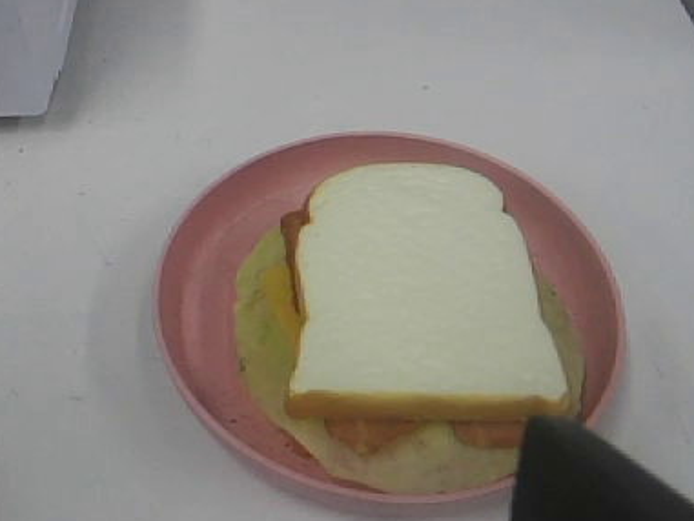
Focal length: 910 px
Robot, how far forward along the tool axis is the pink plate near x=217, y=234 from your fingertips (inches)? The pink plate near x=217, y=234 is 13.2 in ahead.
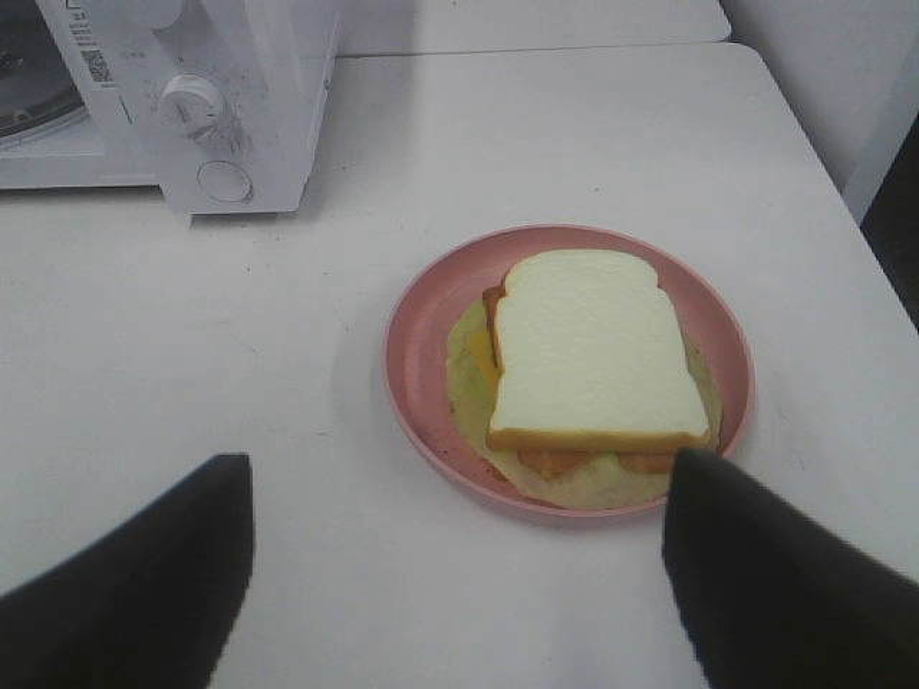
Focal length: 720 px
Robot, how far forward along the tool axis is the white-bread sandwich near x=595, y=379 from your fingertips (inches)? The white-bread sandwich near x=595, y=379 is 9.3 in ahead.
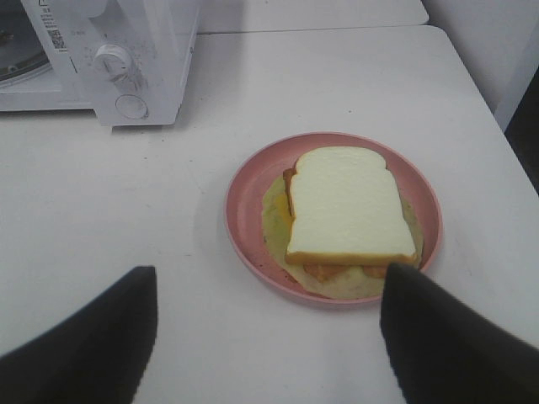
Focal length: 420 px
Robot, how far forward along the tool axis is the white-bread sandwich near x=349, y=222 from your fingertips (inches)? The white-bread sandwich near x=349, y=222 is 9.3 in ahead.
